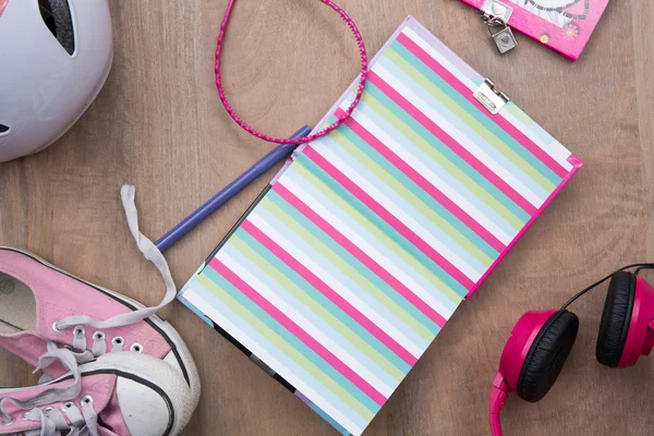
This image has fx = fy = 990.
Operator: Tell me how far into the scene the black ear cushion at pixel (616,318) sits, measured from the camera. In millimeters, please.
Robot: Estimated at 696 mm.
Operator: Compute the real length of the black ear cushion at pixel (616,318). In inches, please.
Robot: close to 2.6 in
